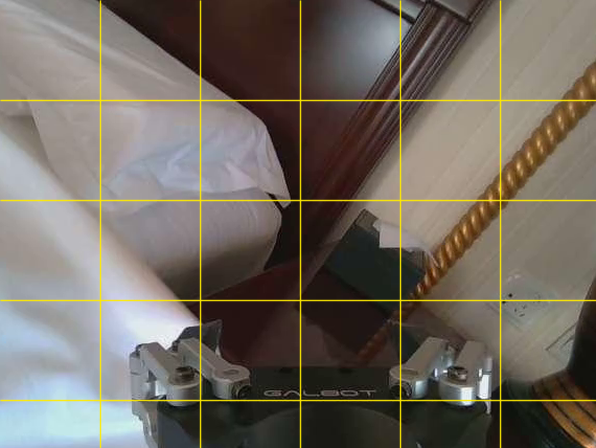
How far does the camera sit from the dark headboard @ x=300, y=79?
0.821 metres.
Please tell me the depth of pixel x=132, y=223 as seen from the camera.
0.485 metres.
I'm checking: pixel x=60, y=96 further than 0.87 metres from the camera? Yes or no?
No.
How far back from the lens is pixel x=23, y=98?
0.503 metres.
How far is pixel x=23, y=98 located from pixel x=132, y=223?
0.213 metres.
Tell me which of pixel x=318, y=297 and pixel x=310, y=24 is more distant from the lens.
Pixel x=310, y=24.
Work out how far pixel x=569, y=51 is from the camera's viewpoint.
0.663 metres.
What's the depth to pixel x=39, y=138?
0.493 metres.
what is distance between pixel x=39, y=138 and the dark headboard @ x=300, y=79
0.495 metres.
